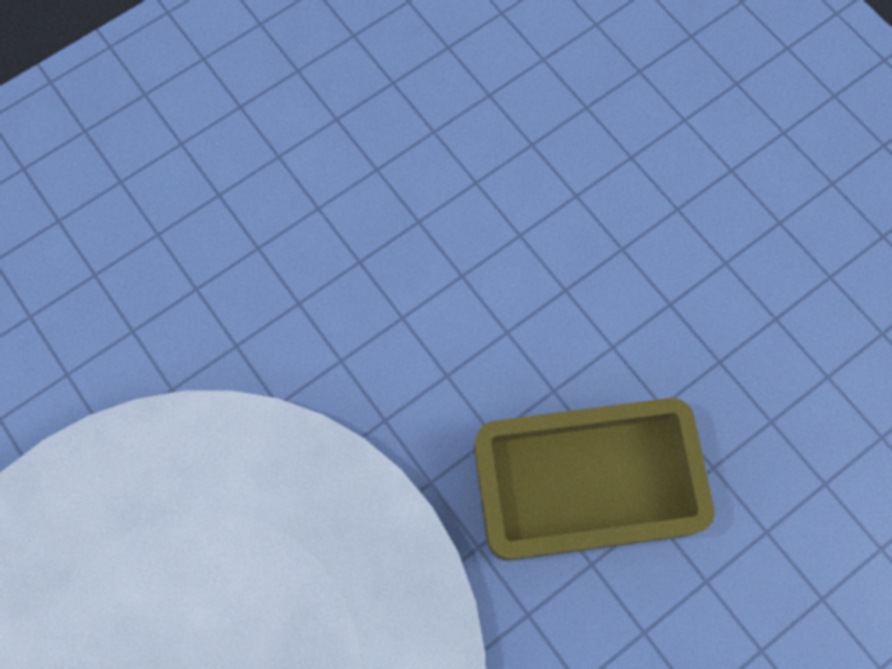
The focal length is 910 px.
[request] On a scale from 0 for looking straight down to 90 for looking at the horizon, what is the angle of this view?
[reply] roughly 17°
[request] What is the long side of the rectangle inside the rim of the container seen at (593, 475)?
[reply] roughly 8.2 centimeters
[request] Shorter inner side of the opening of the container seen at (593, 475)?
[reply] roughly 4.5 centimeters
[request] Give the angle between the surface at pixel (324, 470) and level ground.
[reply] roughly 10°
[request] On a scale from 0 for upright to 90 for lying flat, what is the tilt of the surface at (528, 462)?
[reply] roughly 90°
